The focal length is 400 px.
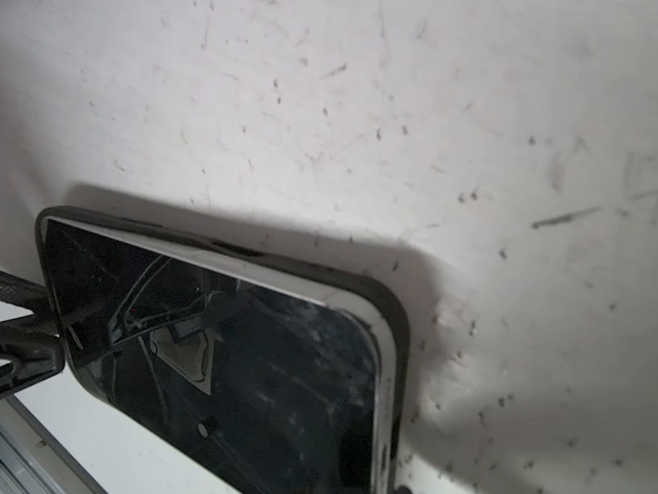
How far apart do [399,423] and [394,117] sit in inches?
2.79

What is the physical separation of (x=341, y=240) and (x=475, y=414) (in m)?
0.051

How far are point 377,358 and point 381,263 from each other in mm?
22

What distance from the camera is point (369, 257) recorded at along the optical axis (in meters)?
0.097

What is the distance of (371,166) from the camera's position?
0.092 meters

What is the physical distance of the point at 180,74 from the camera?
11.5 cm

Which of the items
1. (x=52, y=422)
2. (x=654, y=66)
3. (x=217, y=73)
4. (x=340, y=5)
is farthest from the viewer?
(x=52, y=422)

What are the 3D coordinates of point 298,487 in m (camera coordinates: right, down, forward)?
(-0.008, 0.063, 0.109)

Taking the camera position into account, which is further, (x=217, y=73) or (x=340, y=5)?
(x=217, y=73)

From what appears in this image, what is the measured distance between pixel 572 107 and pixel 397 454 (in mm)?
86

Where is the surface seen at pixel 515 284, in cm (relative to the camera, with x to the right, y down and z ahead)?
(3.9, 0.8, 8.1)

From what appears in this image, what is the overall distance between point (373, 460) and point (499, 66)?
0.084 metres

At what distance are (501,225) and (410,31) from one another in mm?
40

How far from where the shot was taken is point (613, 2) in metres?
0.065

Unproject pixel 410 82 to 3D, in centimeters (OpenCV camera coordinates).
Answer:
(1.7, -3.1, 8.3)

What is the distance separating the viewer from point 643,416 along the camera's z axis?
7.3 centimetres

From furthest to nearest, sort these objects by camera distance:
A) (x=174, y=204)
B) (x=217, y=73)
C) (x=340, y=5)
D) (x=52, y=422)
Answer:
(x=52, y=422)
(x=174, y=204)
(x=217, y=73)
(x=340, y=5)

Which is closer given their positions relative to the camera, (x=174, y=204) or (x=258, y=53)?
(x=258, y=53)

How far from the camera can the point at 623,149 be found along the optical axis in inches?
2.65

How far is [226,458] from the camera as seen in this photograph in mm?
124

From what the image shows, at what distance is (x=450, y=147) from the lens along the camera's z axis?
0.082 metres

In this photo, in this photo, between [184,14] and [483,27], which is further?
[184,14]

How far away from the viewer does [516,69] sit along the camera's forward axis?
0.240ft
